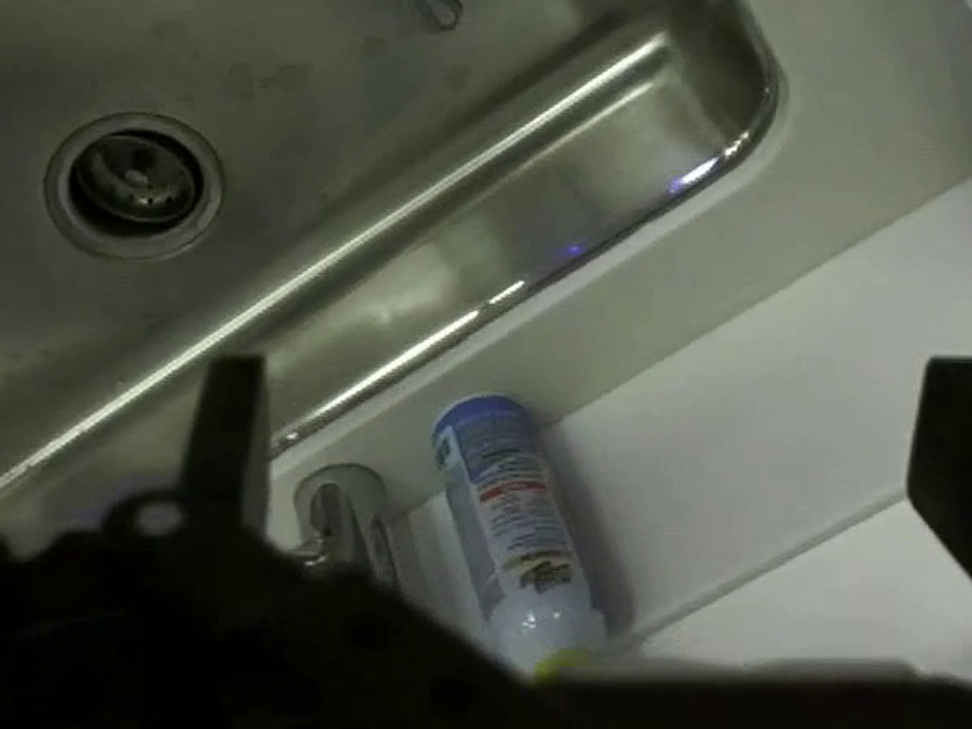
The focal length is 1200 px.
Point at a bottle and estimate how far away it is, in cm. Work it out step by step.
Location: (543, 618)
Endpoints: (464, 552), (562, 517)
Apparent size = √((562 − 464)² + (552 − 517)²) = 104 px
Physical size ≈ 6.3 cm
Distance = focal length × physical size ÷ apparent size = 1200 × 6.3 ÷ 104 = 72.7 cm
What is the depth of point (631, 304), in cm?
77.2
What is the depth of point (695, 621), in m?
0.720
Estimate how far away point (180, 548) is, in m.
0.111
